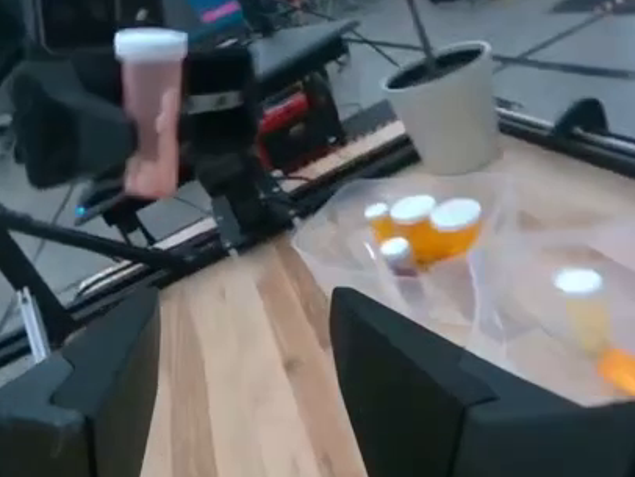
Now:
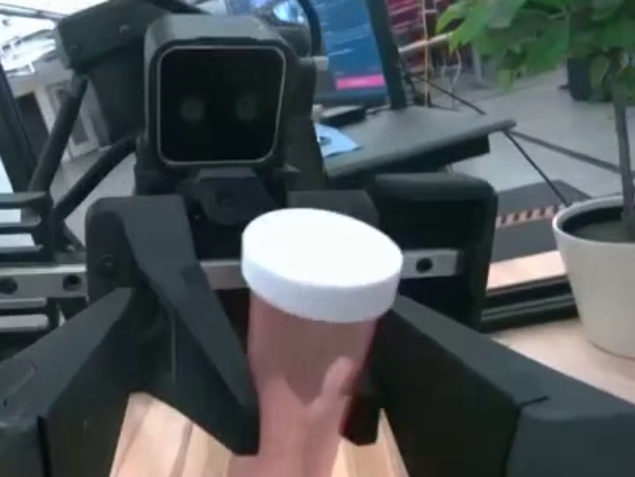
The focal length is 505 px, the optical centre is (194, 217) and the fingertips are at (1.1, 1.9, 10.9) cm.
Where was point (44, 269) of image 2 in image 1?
out of view
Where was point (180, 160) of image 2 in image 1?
[59, 47]
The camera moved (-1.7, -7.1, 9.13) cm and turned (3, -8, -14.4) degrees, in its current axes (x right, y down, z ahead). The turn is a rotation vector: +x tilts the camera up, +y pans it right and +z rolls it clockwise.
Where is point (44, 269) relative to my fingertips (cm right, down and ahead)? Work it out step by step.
Match in image 1: out of view, so can't triangulate
Depth ≈ 16.1 cm
Right of the camera = (x - centre x) * depth / focal length = (44 - 194) * 16.1 / 505 = -4.8 cm
Down from the camera = (y - centre y) * depth / focal length = (269 - 217) * 16.1 / 505 = 1.7 cm
Offset = (right, down, depth) - fingertips = (-4.8, 1.7, 16.1) - (1.1, 1.9, 10.9) = (-5.9, -0.2, 5.2) cm
Between the fingers? no
